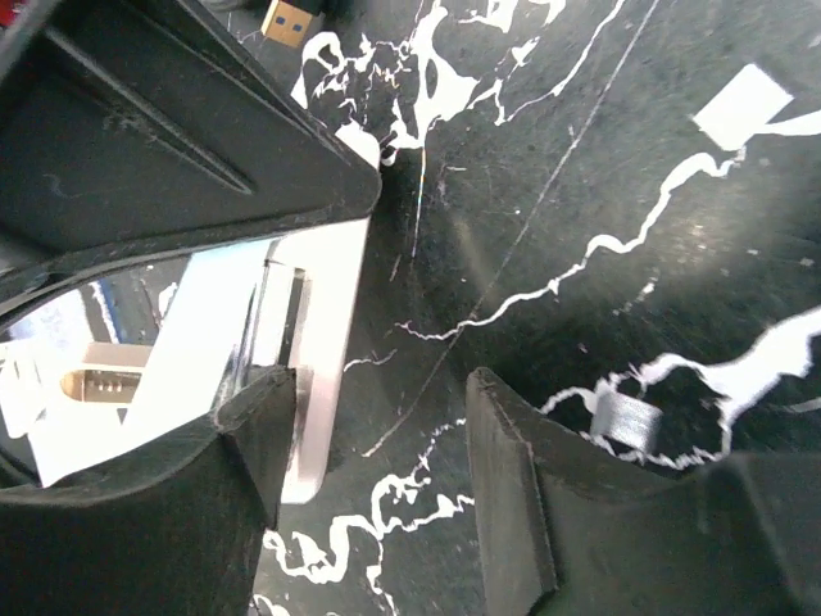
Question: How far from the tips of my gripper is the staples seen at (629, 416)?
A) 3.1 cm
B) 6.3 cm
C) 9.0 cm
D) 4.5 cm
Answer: B)

